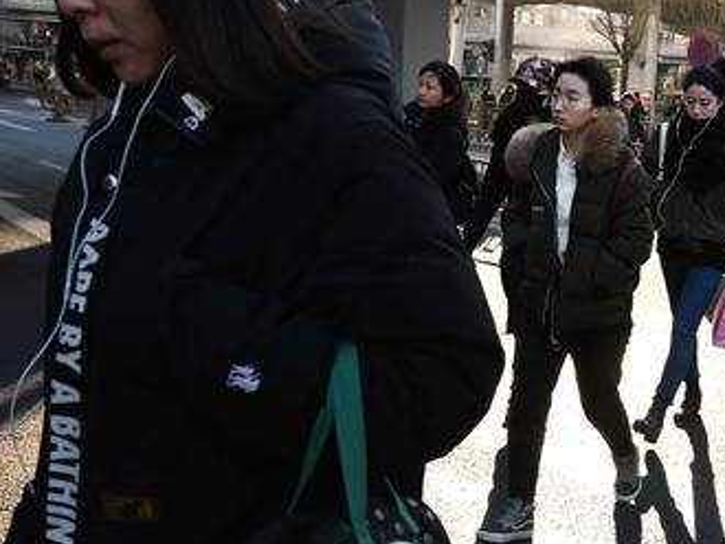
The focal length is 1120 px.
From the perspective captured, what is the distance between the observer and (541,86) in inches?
239

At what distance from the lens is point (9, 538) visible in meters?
1.65

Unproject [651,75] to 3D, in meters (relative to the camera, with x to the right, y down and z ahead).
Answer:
(15.12, -10.33, 57.73)

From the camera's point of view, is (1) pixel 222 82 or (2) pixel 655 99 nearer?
(1) pixel 222 82

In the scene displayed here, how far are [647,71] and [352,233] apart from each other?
59.7 metres

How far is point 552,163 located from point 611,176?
261 mm

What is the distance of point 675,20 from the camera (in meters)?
52.3

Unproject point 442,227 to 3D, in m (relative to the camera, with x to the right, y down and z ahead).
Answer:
(0.09, -0.05, 1.30)

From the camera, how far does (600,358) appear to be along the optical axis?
4.52 metres

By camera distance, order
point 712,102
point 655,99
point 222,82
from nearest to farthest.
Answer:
point 222,82 → point 712,102 → point 655,99

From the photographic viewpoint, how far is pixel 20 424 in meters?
5.82

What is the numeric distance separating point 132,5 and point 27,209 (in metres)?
12.8

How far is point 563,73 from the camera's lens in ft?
14.6

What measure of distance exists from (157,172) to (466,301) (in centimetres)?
39

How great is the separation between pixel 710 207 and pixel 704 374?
69.6 inches

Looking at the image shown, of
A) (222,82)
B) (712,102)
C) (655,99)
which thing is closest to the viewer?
(222,82)

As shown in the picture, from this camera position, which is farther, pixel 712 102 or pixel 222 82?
pixel 712 102

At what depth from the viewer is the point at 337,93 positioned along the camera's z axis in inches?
51.3

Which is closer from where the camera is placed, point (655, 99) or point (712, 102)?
point (712, 102)

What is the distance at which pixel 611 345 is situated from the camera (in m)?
4.53

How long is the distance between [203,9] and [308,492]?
558mm

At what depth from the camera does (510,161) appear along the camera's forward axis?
468 cm

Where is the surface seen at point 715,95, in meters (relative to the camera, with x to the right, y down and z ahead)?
(1.94, -0.98, 6.01)
